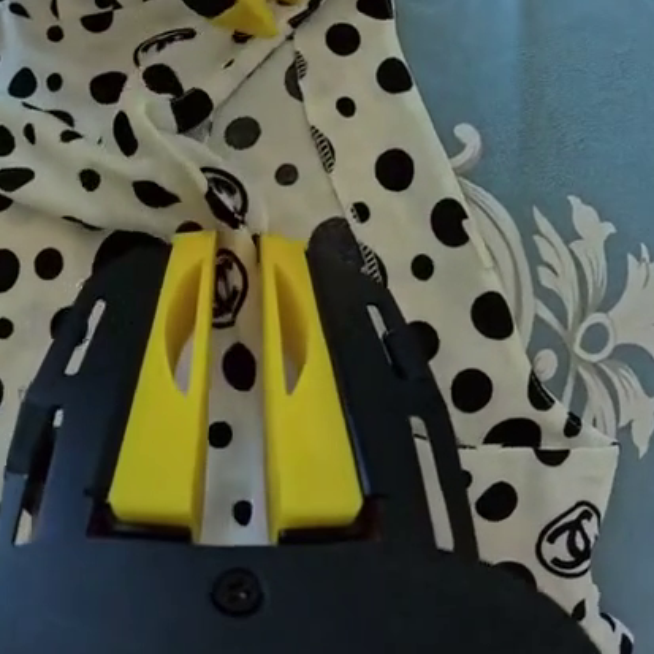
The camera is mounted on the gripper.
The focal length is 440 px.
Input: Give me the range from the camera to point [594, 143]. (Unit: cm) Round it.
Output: 21cm
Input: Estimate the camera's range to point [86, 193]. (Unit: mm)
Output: 182mm
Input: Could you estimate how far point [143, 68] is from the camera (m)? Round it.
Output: 0.19m
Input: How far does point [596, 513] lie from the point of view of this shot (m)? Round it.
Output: 0.18m
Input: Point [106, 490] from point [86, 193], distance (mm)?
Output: 170mm
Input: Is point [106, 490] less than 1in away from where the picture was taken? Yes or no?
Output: no
